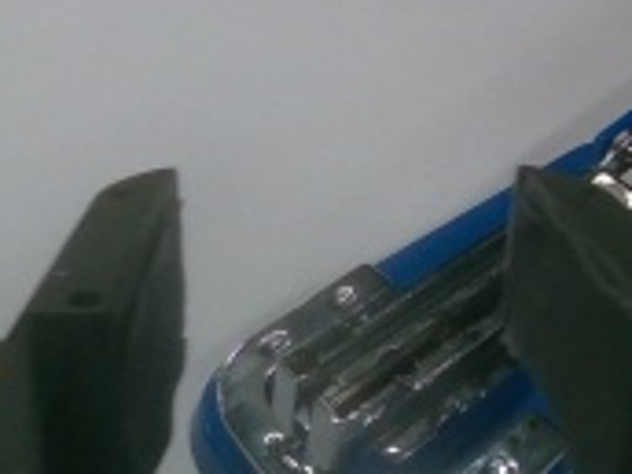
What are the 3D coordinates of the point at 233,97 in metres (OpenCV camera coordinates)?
(-0.024, -0.041, 0.229)

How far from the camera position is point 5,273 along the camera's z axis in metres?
0.179

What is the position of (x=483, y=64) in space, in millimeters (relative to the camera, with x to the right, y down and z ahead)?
(52, -54, 250)

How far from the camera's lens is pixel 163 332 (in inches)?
3.52

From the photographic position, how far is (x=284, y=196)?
203 mm

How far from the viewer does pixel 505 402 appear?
0.146m

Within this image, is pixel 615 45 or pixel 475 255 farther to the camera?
pixel 615 45

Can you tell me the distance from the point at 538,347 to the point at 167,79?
0.165 m

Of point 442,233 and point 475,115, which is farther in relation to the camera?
point 475,115

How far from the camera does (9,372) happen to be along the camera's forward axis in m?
0.070

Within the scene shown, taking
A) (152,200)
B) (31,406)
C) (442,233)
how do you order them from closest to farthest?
(31,406) < (152,200) < (442,233)

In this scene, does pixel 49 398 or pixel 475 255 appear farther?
pixel 475 255

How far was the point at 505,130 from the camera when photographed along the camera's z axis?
229 millimetres

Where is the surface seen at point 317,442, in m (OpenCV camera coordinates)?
(0.000, 0.032, 0.128)

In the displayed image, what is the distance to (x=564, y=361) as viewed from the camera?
88 mm

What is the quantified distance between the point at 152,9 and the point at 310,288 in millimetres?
123

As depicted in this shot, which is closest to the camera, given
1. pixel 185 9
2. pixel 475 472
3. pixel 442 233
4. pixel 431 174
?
pixel 475 472

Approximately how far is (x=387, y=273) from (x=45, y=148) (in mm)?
98

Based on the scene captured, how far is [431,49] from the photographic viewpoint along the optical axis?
0.253 m

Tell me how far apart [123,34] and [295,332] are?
134mm

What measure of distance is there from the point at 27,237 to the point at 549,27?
0.595 ft

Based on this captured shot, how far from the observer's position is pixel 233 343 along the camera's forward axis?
173 mm

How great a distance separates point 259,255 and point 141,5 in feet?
0.373
